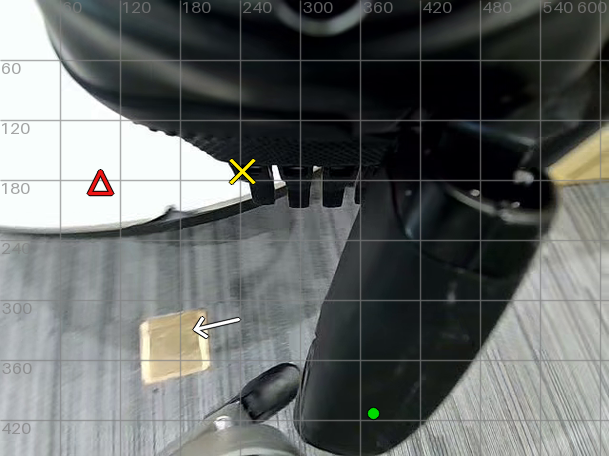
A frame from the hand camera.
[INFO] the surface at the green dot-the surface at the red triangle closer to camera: surface at the green dot
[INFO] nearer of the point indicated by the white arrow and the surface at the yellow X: surface at the yellow X
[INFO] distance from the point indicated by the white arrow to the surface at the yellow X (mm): 555
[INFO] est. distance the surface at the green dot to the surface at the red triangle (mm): 309
